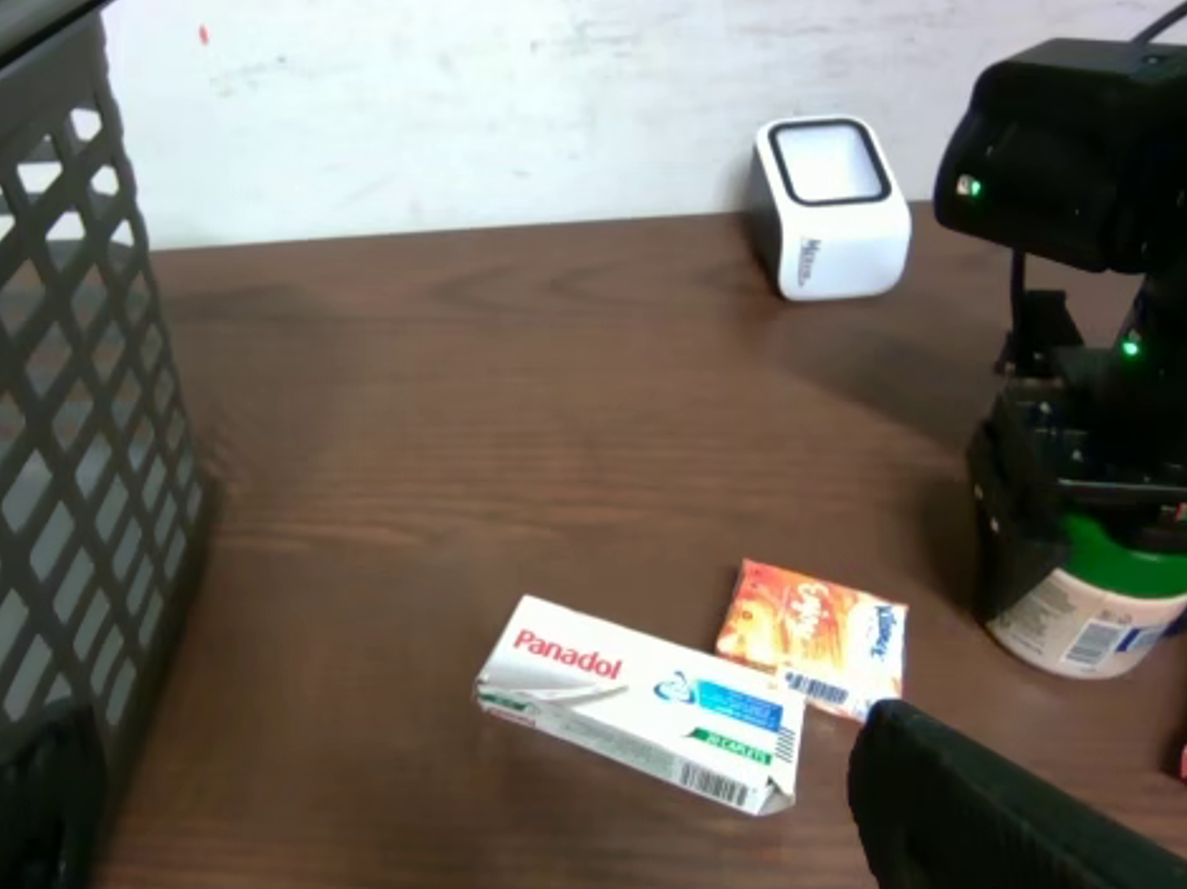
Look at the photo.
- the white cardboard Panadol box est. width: 0.05 m
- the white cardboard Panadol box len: 0.13 m
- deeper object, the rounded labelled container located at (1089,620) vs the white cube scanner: the white cube scanner
